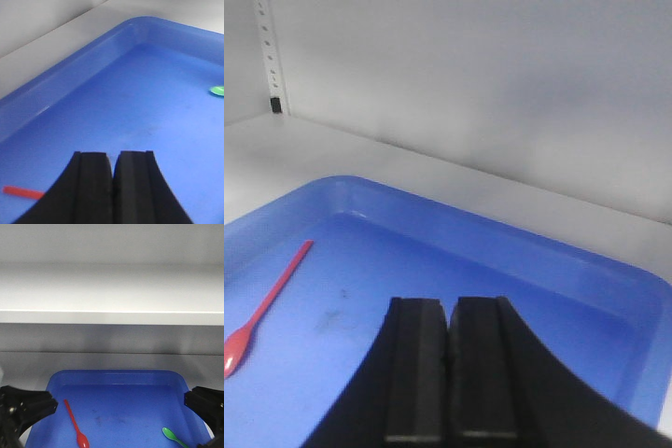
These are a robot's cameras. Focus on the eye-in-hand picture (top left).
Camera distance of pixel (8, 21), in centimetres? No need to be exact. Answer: 45 cm.
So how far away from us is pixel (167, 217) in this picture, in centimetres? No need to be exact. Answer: 8 cm.
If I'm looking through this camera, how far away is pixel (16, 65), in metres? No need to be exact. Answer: 0.43 m.
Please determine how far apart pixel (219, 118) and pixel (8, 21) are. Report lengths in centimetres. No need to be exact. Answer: 33 cm.
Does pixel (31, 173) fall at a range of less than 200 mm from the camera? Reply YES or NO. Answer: NO.
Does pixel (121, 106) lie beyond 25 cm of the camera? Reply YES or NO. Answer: YES.
